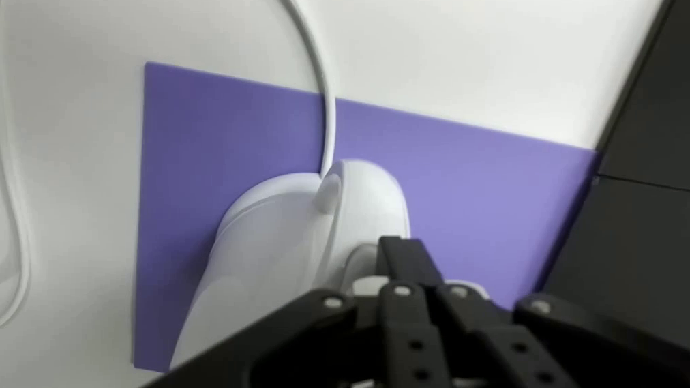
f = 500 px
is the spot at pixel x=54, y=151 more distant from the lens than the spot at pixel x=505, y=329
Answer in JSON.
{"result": true}

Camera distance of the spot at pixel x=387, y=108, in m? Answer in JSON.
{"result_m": 0.318}

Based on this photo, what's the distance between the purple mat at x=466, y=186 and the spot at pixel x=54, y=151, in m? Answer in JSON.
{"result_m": 0.279}

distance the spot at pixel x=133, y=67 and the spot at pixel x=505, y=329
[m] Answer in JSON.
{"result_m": 0.280}

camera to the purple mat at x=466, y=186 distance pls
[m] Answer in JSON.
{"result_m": 0.341}

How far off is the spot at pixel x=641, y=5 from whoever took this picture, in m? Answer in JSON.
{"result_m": 0.299}

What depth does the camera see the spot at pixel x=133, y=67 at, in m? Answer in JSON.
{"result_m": 0.305}

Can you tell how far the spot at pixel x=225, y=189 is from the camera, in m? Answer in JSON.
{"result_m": 0.340}

